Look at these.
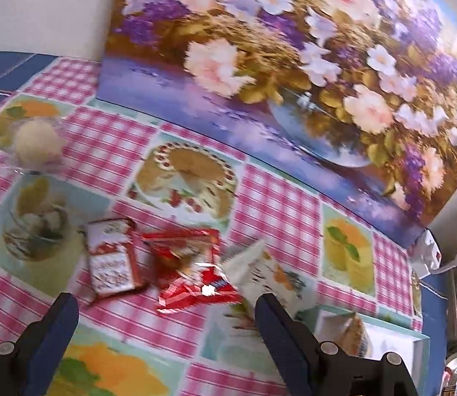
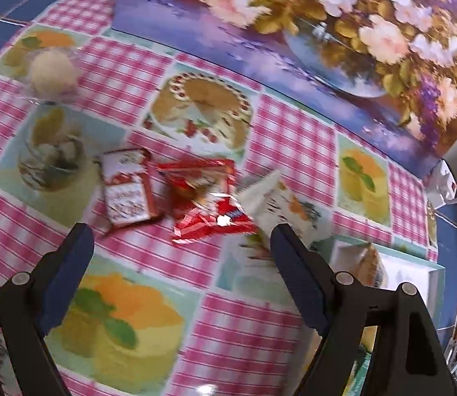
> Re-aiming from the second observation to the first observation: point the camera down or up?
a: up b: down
a
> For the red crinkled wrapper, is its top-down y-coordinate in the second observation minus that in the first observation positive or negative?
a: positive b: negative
b
